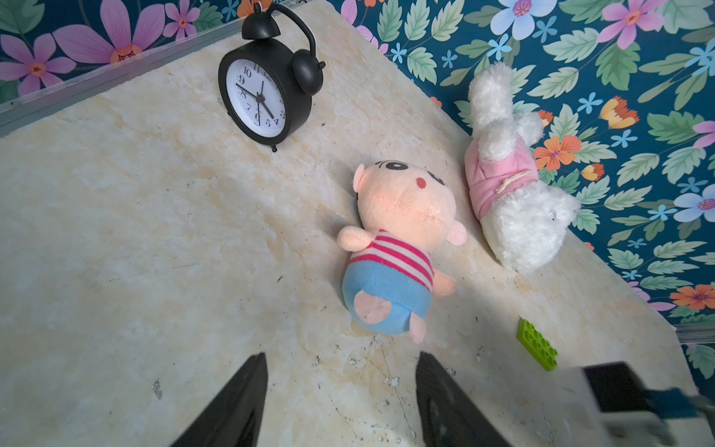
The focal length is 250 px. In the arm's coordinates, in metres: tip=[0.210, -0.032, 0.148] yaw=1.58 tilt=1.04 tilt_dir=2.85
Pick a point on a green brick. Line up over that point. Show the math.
Green brick: pixel (537, 345)
Spot straight below the gripper: (267, 369)
Offset right in the image ≈ 0.364 m
Offset up in the image ≈ 0.028 m
Image right, in the arm's axes = (cos(yaw), sin(yaw)) = (cos(1.58), sin(1.58)) = (-0.009, 1.000)
Image up, in the arm's axes = (-sin(yaw), cos(yaw)) = (-1.000, -0.009)
Move = offset right * image right + offset up * image up = 0.364 * (-0.009, 1.000) + 0.028 * (-1.000, -0.009) = (-0.031, 0.364) m
New position = tip + move = (0.210, -0.032) + (-0.031, 0.364) = (0.179, 0.332) m
Length of the move = sqrt((-0.031)^2 + 0.364^2) = 0.365 m
Already lined up (within 0.02 m)? 0.365 >= 0.02, so no
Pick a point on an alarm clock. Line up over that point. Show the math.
Alarm clock: pixel (269, 78)
Spot straight below the gripper: (267, 369)
Offset right in the image ≈ -0.047 m
Offset up in the image ≈ 0.223 m
Image right, in the arm's axes = (cos(yaw), sin(yaw)) = (cos(1.58), sin(1.58)) = (-0.009, 1.000)
Image up, in the arm's axes = (-sin(yaw), cos(yaw)) = (-1.000, -0.009)
Move = offset right * image right + offset up * image up = -0.047 * (-0.009, 1.000) + 0.223 * (-1.000, -0.009) = (-0.223, -0.049) m
New position = tip + move = (0.210, -0.032) + (-0.223, -0.049) = (-0.013, -0.081) m
Length of the move = sqrt((-0.223)^2 + (-0.049)^2) = 0.228 m
Already lined up (within 0.02 m)? 0.228 >= 0.02, so no
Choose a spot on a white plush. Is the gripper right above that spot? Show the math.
White plush: pixel (527, 218)
Spot straight below the gripper: (267, 369)
Offset right in the image ≈ 0.293 m
Offset up in the image ≈ 0.163 m
Image right, in the arm's axes = (cos(yaw), sin(yaw)) = (cos(1.58), sin(1.58)) = (-0.009, 1.000)
Image up, in the arm's axes = (-sin(yaw), cos(yaw)) = (-1.000, -0.009)
Move = offset right * image right + offset up * image up = 0.293 * (-0.009, 1.000) + 0.163 * (-1.000, -0.009) = (-0.166, 0.292) m
New position = tip + move = (0.210, -0.032) + (-0.166, 0.292) = (0.044, 0.260) m
Length of the move = sqrt((-0.166)^2 + 0.292^2) = 0.336 m
Lined up (within 0.02 m)? 0.336 >= 0.02, so no
